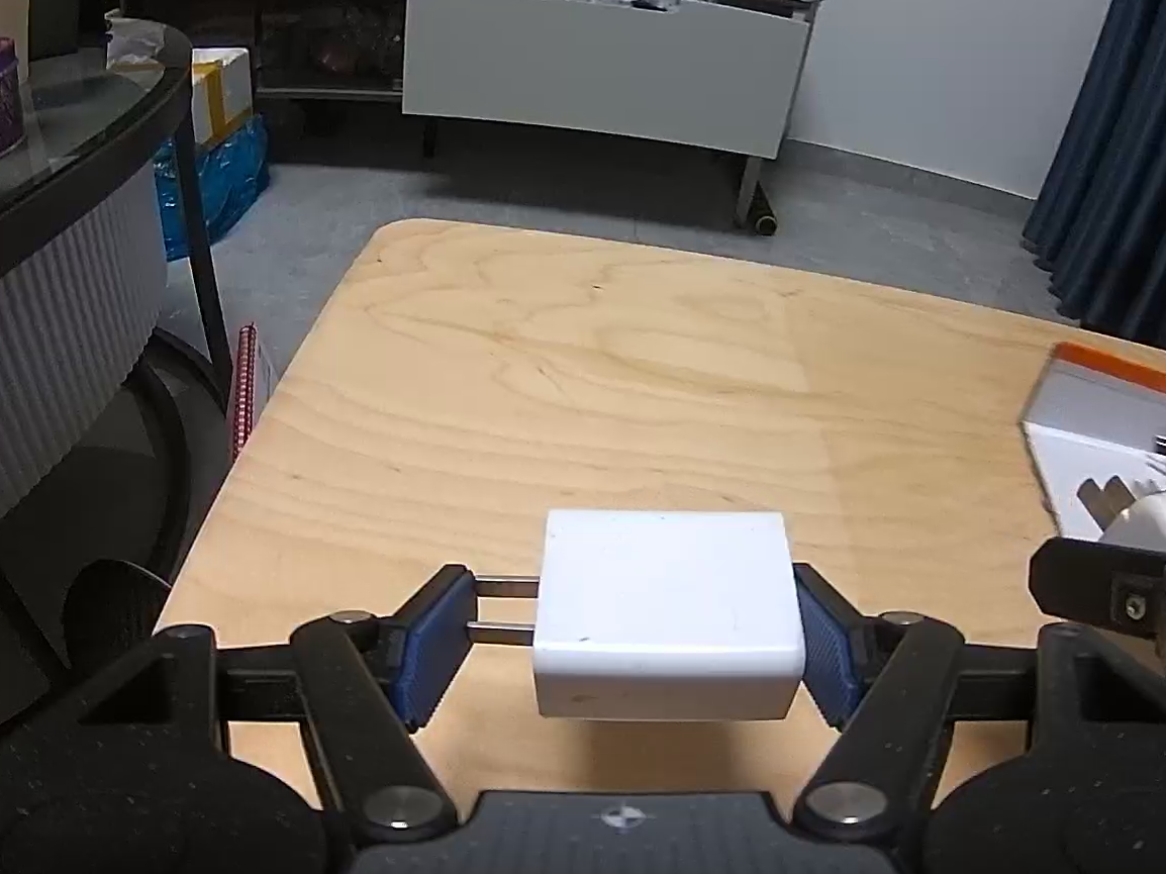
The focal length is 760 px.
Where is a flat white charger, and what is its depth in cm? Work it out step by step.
Pixel: (668, 614)
Opposite edges: (535, 614), (801, 619)
Apparent span = √((801 - 535)² + (619 - 614)²) = 266 px
True span ≈ 4.8 cm
Depth = focal length · true span / apparent span = 760 · 4.8 / 266 = 13.7 cm
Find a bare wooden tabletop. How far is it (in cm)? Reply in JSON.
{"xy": [633, 377], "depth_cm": 33.9}
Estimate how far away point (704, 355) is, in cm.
36.1
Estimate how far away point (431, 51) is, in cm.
101.9
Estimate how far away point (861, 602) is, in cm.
25.7
